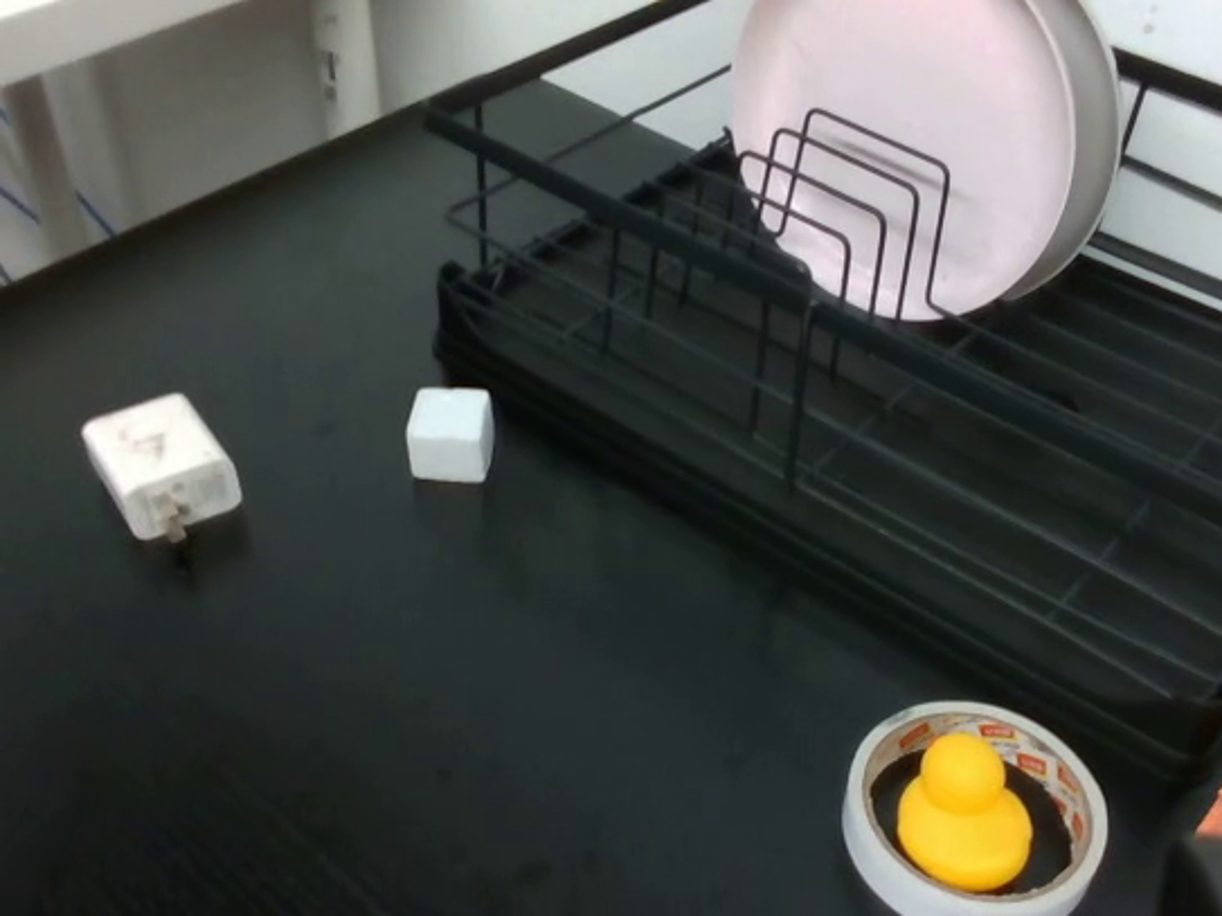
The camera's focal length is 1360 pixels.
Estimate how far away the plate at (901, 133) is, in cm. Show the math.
Actual size ≈ 17.4 cm
Opposite edges: (741, 158), (1074, 158)
Apparent size = 1074 - 741 = 333 px
Depth = focal length · actual size / apparent size = 1360 · 17.4 / 333 = 71.1 cm
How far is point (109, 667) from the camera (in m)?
0.547
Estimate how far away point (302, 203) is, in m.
0.783
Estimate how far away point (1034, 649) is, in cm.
58.3
